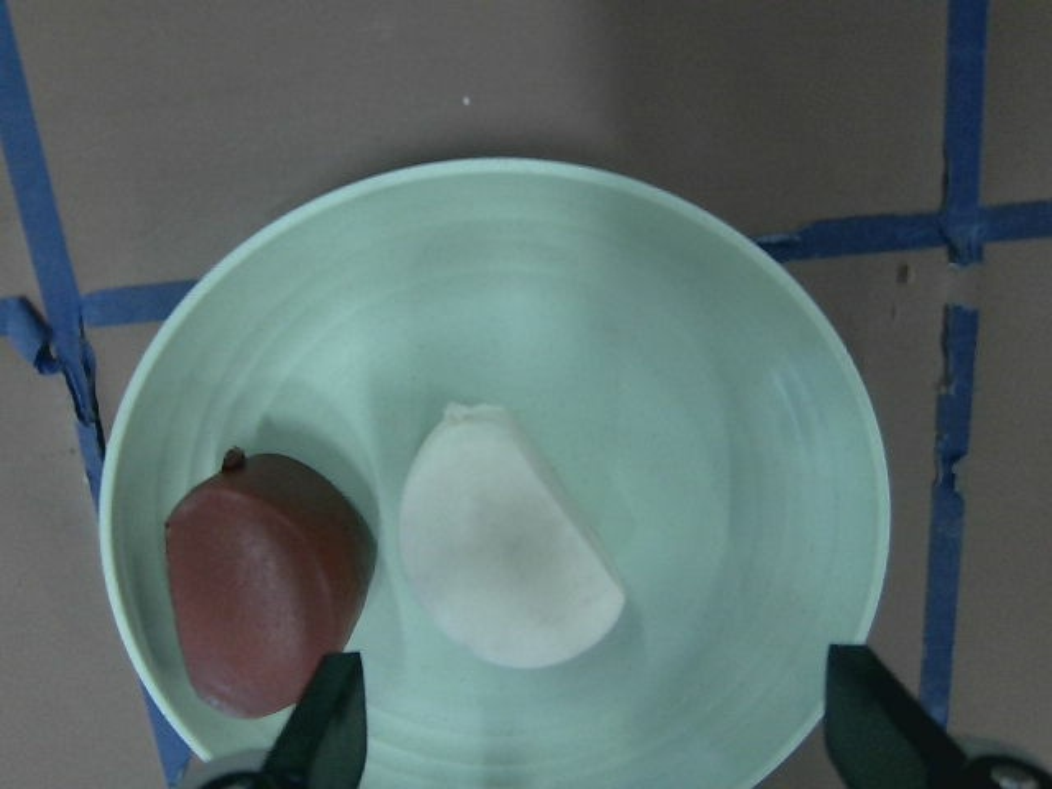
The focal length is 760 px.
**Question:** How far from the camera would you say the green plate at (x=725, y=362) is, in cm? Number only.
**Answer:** 20.0

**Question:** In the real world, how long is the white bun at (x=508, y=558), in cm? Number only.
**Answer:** 6.2

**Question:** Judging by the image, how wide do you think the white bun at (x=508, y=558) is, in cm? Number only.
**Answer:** 4.3

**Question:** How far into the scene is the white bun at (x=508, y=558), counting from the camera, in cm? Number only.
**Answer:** 18.5

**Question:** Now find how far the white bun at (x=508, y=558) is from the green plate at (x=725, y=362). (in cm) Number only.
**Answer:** 7.6

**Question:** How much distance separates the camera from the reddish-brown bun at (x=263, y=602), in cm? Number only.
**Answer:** 17.9

